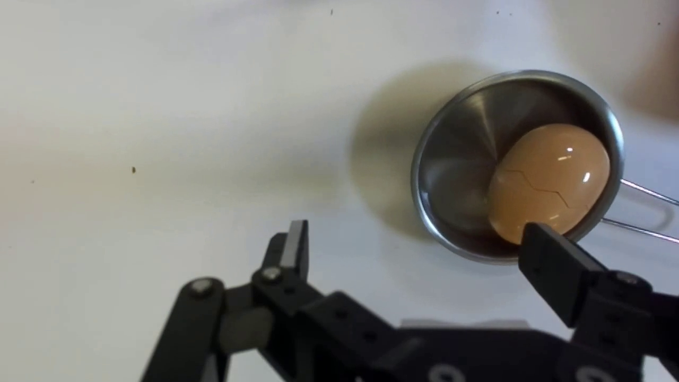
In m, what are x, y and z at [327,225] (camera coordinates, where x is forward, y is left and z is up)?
(0.237, 0.008, -0.020)

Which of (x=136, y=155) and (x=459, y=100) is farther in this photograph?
(x=136, y=155)

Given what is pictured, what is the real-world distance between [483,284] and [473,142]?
0.296ft

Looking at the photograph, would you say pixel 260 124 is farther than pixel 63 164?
No

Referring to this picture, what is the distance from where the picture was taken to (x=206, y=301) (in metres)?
0.100

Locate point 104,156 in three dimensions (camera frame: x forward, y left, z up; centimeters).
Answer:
(23.8, 14.4, 2.2)

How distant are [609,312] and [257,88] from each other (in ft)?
0.611

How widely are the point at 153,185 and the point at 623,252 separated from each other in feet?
0.920

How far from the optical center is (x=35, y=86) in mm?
228

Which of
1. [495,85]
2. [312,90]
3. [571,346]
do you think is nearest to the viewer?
[571,346]

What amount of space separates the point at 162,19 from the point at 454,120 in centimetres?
16.5

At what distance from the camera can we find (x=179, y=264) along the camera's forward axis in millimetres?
256

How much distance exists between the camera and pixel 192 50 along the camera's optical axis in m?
0.213

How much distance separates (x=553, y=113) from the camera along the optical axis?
192 mm

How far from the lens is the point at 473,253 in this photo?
0.204m

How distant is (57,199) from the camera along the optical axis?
0.250 m

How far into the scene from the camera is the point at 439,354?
0.255 feet
